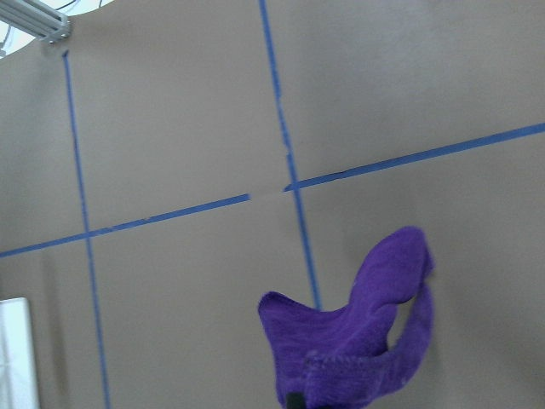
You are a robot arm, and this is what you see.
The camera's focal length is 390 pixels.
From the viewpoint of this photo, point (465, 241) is 457 mm away.
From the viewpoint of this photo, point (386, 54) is 506 mm away.
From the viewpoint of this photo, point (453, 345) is 456 mm away.
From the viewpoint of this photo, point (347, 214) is 513 mm away.
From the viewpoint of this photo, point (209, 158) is 602 mm away.
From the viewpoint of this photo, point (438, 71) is 479 mm away.
